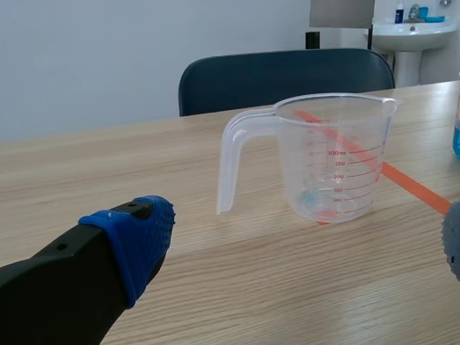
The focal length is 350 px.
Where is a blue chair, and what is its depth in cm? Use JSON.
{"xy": [273, 78], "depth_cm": 69.5}
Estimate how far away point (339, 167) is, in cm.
24.7
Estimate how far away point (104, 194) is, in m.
0.350
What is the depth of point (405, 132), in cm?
46.8
